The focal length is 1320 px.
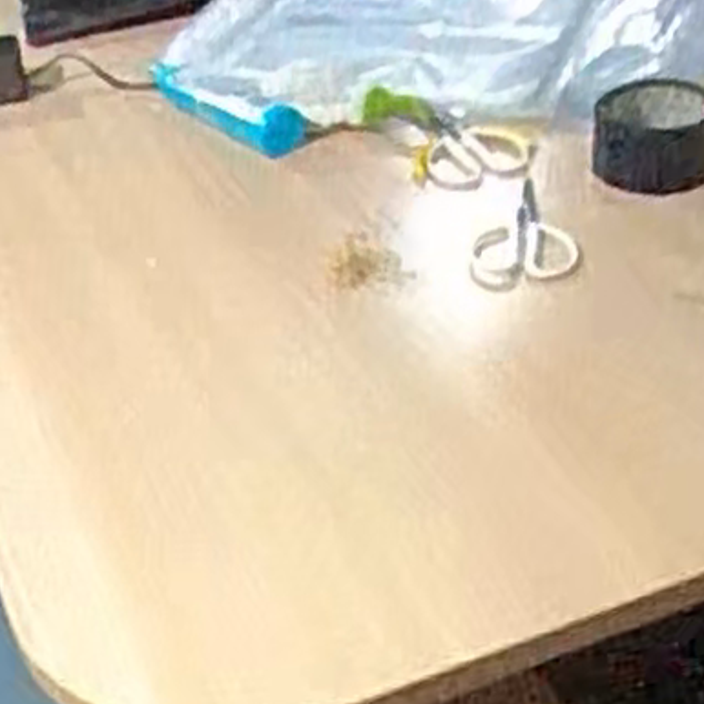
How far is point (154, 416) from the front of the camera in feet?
3.647

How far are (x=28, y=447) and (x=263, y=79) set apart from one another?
398mm

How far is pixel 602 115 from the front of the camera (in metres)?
1.106

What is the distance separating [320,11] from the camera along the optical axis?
131.8 cm

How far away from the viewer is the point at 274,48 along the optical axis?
126.4 cm

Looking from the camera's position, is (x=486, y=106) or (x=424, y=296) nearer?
(x=424, y=296)

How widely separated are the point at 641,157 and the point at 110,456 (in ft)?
1.665

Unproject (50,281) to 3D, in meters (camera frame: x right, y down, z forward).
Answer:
(-0.267, -0.062, 1.162)

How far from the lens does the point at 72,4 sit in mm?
1372

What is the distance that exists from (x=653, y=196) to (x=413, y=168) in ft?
0.652

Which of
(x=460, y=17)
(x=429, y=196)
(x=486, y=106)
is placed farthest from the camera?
(x=460, y=17)

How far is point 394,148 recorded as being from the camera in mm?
1145

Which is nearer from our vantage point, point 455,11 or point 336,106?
point 336,106

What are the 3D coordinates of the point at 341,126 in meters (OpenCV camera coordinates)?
(-0.009, -0.196, 1.165)

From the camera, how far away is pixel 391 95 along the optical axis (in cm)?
119.9

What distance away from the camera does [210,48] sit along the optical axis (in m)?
1.265

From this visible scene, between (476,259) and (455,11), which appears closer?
(476,259)

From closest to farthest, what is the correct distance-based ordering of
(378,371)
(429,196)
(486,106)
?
(378,371) → (429,196) → (486,106)

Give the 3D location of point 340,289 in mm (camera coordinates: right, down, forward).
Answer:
(-9, -45, 962)

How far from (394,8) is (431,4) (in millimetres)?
37

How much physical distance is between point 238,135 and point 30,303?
0.238m

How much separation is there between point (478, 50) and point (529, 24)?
0.065 m

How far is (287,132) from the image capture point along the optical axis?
116.1 centimetres
